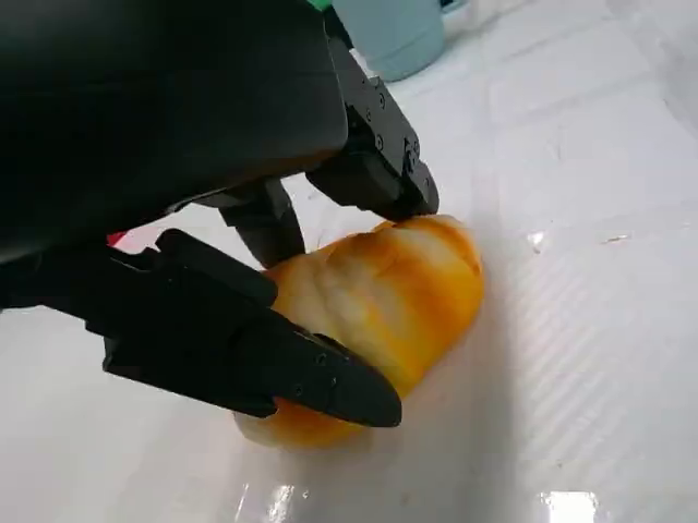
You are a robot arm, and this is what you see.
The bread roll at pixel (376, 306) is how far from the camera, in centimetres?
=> The bread roll at pixel (376, 306) sits about 12.6 cm away.
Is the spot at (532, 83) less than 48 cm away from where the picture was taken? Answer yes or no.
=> Yes.
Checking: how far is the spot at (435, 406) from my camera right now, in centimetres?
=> Roughly 13.6 cm.
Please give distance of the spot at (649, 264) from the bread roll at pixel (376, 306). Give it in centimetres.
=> Approximately 8.6 cm.
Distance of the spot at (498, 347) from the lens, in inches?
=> Depth: 5.5 in.
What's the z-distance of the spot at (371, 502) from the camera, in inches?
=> Roughly 4.9 in from the viewpoint.
